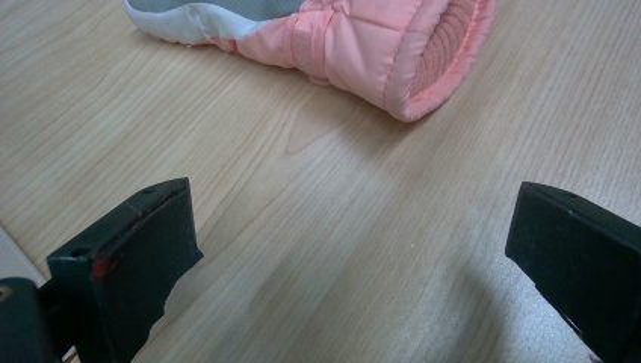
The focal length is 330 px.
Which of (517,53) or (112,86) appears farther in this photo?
(112,86)

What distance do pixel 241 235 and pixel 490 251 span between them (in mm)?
90

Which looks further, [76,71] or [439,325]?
[76,71]

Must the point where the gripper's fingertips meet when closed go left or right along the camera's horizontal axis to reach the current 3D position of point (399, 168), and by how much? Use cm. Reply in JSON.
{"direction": "right", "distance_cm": 2.2}

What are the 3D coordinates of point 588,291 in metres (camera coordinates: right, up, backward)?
(0.055, -0.022, -0.066)

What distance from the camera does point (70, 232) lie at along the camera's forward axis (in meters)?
0.140

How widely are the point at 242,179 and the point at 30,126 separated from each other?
13.4 centimetres

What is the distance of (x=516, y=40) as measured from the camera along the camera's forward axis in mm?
157

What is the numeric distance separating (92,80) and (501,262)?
22.6 centimetres

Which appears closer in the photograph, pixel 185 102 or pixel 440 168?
pixel 440 168

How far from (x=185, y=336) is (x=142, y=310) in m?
0.050

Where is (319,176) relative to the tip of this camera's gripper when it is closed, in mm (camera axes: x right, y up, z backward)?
(-10, 10, -22)

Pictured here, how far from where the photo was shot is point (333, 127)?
5.77 inches

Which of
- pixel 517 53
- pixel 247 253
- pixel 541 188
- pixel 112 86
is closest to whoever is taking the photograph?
pixel 541 188

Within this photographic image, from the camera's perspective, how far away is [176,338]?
0.112 meters

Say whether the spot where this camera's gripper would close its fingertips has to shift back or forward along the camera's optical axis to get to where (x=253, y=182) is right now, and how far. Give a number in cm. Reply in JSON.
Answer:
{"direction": "forward", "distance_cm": 2.5}

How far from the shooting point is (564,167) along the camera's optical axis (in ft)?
0.399

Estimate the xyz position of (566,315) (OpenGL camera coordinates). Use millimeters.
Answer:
(55, -30, -73)

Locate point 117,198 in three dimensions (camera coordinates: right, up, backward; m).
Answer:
(-0.090, -0.008, -0.145)

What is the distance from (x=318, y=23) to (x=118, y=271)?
0.113 m

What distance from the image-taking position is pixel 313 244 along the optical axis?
0.121 meters

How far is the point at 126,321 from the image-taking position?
6.4 cm

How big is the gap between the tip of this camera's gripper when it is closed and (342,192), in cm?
1.7

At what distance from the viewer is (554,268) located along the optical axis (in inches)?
2.94

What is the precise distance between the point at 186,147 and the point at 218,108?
0.026m

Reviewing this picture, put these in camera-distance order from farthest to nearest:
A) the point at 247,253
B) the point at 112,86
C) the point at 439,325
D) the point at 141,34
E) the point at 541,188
the point at 141,34 > the point at 112,86 > the point at 247,253 > the point at 439,325 > the point at 541,188

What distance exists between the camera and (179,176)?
146mm
